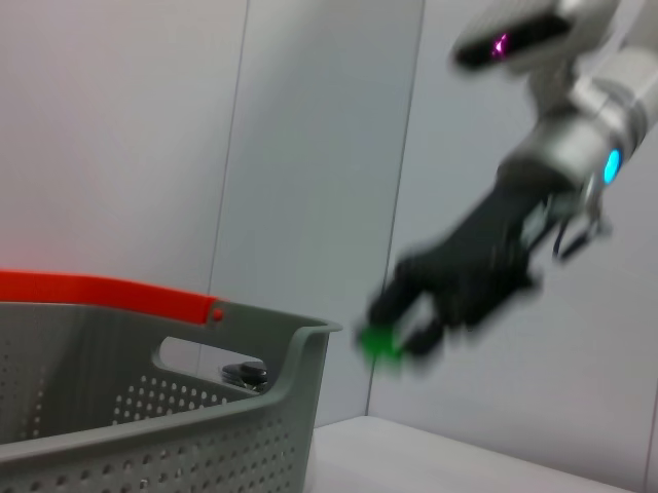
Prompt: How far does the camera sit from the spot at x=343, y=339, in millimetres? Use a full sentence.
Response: Along the camera's viewing axis, the spot at x=343, y=339 is 896 millimetres out.

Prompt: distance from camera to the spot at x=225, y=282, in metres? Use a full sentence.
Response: The camera sees the spot at x=225, y=282 at a depth of 0.676 metres.

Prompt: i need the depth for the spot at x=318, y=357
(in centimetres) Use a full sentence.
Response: The spot at x=318, y=357 sits 38.0 centimetres from the camera.

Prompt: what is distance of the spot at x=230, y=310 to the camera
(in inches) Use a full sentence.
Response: Looking through the camera, the spot at x=230, y=310 is about 18.5 inches away.

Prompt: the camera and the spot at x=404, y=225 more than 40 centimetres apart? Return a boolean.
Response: true

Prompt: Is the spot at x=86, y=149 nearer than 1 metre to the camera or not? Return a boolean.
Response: true

